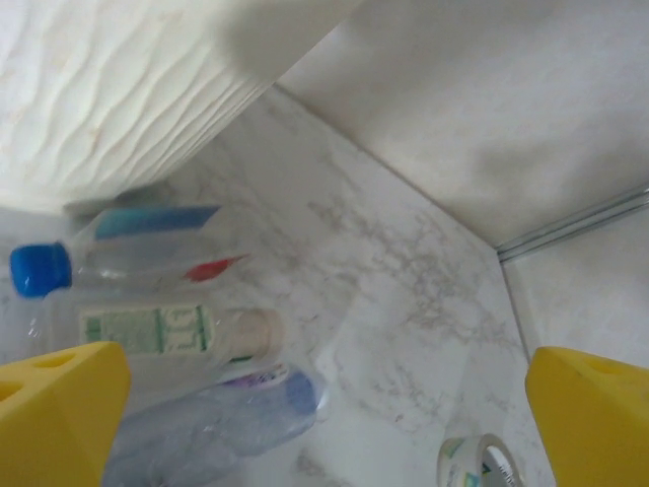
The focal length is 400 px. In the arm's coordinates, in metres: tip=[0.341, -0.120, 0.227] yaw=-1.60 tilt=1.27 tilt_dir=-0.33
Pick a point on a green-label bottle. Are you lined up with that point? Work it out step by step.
Green-label bottle: at (171, 330)
Going straight down, the gripper lands at: (61, 454)
Offset right in the picture ≈ 0.020 m
Offset up in the picture ≈ 0.063 m
Picture right, in the arm's axes = (cos(yaw), sin(yaw)) = (cos(-1.60), sin(-1.60)) = (-0.029, -1.000)
Picture up, in the arm's axes = (-sin(yaw), cos(yaw)) = (1.000, -0.029)
Move = offset right × picture right + offset up × picture up = 0.020 × (-0.029, -1.000) + 0.063 × (1.000, -0.029) = (0.062, -0.022) m
Goal = tip + move = (0.341, -0.120) + (0.062, -0.022) = (0.403, -0.142) m
Distance to move = √(0.062² + (-0.022)²) = 0.066 m
Lined up (within 0.02 m)? 0.066 ≥ 0.02, so no
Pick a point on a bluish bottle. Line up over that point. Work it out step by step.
Bluish bottle: at (223, 405)
Going straight down, the gripper lands at: (61, 454)
Offset right in the picture ≈ 0.068 m
Offset up in the picture ≈ 0.031 m
Picture right, in the arm's axes = (cos(yaw), sin(yaw)) = (cos(-1.60), sin(-1.60)) = (-0.029, -1.000)
Picture up, in the arm's axes = (-sin(yaw), cos(yaw)) = (1.000, -0.029)
Move = offset right × picture right + offset up × picture up = 0.068 × (-0.029, -1.000) + 0.031 × (1.000, -0.029) = (0.029, -0.069) m
Goal = tip + move = (0.341, -0.120) + (0.029, -0.069) = (0.370, -0.189) m
Distance to move = √(0.029² + (-0.069)²) = 0.075 m
Already lined up (within 0.02 m)? 0.075 ≥ 0.02, so no
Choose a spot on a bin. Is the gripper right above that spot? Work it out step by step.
Bin: at (112, 91)
Going straight down, the gripper lands at: (61, 454)
Offset right in the picture ≈ -0.066 m (measured in the arm's xy plane; from this camera angle, the point appears right of the landing spot)
Offset up in the picture ≈ 0.124 m
Picture right, in the arm's axes = (cos(yaw), sin(yaw)) = (cos(-1.60), sin(-1.60)) = (-0.029, -1.000)
Picture up, in the arm's axes = (-sin(yaw), cos(yaw)) = (1.000, -0.029)
Move = offset right × picture right + offset up × picture up = -0.066 × (-0.029, -1.000) + 0.124 × (1.000, -0.029) = (0.126, 0.062) m
Goal = tip + move = (0.341, -0.120) + (0.126, 0.062) = (0.467, -0.058) m
Distance to move = √(0.126² + 0.062²) = 0.140 m
Lined up (within 0.02 m)? 0.140 ≥ 0.02, so no
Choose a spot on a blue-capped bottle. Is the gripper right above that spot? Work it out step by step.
Blue-capped bottle: at (91, 269)
Going straight down, the gripper lands at: (61, 454)
Offset right in the picture ≈ -0.027 m (measured in the arm's xy plane; from this camera angle, the point appears right of the landing spot)
Offset up in the picture ≈ 0.099 m
Picture right, in the arm's axes = (cos(yaw), sin(yaw)) = (cos(-1.60), sin(-1.60)) = (-0.029, -1.000)
Picture up, in the arm's axes = (-sin(yaw), cos(yaw)) = (1.000, -0.029)
Move = offset right × picture right + offset up × picture up = -0.027 × (-0.029, -1.000) + 0.099 × (1.000, -0.029) = (0.100, 0.024) m
Goal = tip + move = (0.341, -0.120) + (0.100, 0.024) = (0.441, -0.096) m
Distance to move = √(0.100² + 0.024²) = 0.103 m
Lined up (within 0.02 m)? 0.103 ≥ 0.02, so no
